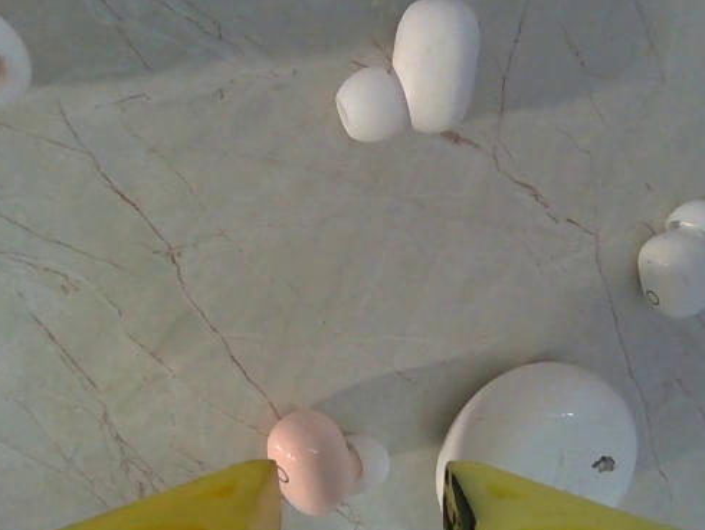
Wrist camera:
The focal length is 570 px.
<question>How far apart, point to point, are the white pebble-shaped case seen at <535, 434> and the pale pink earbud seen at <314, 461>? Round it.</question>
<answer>Looks like 0.05 m.</answer>
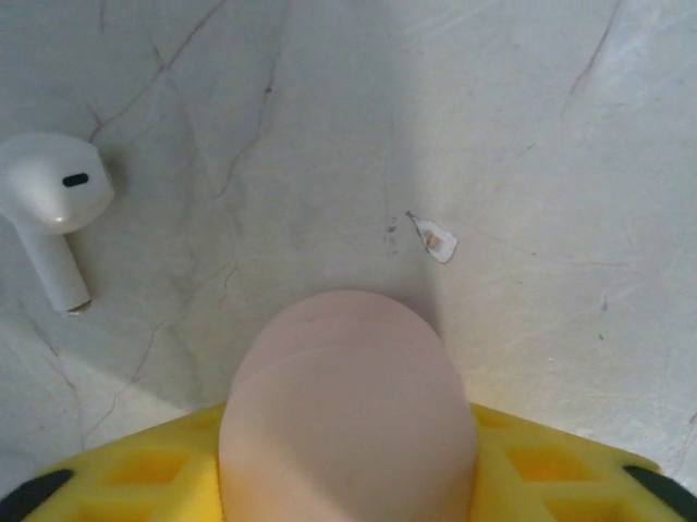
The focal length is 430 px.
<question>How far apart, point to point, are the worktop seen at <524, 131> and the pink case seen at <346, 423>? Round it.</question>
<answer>Looks like 0.05 m.</answer>
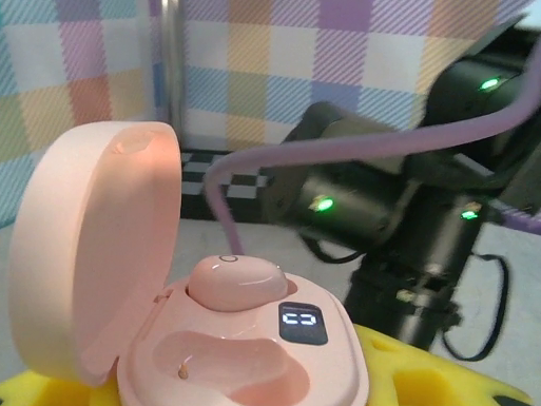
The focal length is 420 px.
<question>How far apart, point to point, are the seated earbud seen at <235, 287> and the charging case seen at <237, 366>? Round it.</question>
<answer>Looks like 0.02 m.</answer>
